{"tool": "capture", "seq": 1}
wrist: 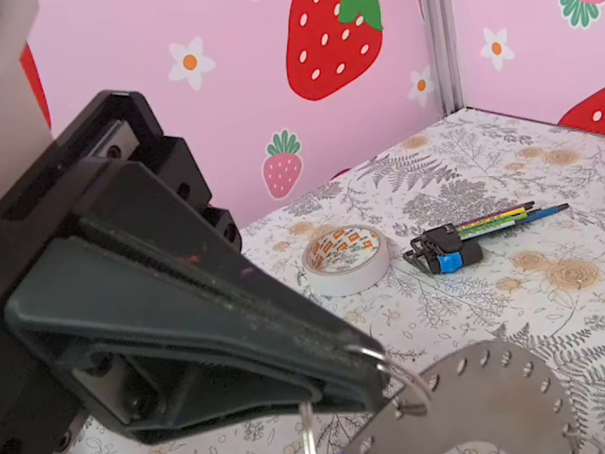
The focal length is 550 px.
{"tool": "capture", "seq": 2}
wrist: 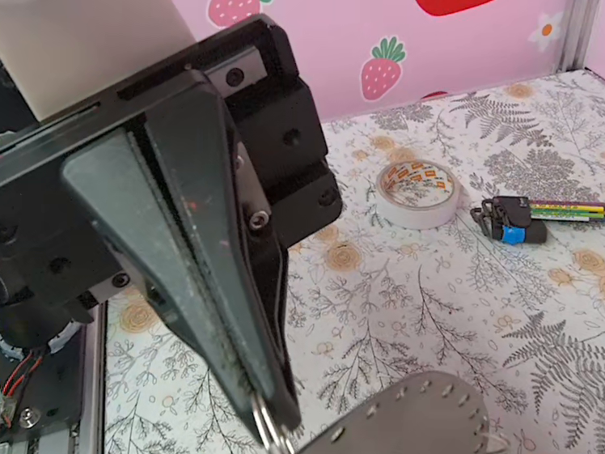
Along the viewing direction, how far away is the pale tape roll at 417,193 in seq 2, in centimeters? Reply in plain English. Close to 60.4 centimetres.
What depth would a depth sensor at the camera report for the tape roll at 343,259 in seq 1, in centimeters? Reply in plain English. 57.5 centimetres from the camera.
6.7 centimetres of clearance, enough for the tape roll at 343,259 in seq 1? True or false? false
